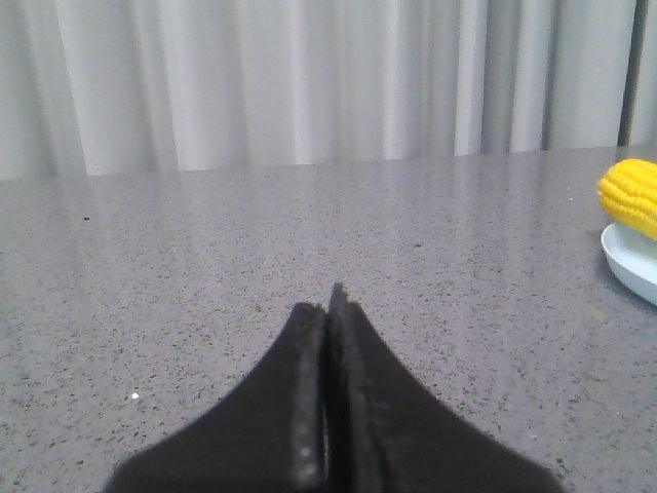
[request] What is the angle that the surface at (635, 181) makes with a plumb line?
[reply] 49°
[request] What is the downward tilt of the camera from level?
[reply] 22°
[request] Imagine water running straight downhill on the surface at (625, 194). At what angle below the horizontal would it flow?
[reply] 70°
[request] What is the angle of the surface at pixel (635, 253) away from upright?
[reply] 72°
